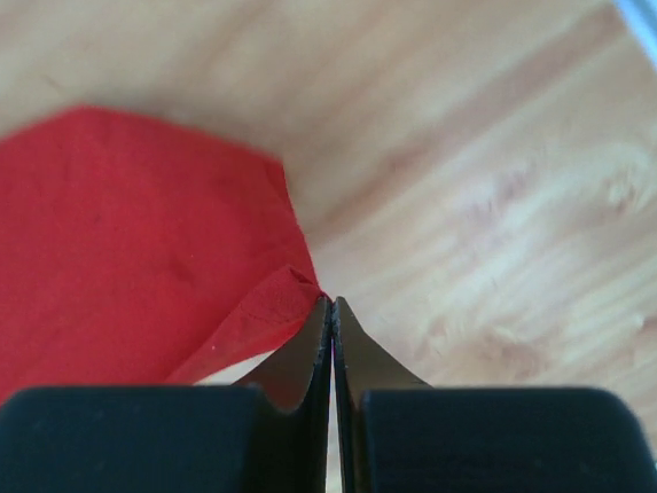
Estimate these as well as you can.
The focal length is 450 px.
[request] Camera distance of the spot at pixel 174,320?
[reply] Approximately 12.7 inches
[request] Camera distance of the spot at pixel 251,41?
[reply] Approximately 11.2 inches
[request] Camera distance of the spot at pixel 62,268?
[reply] Approximately 13.0 inches
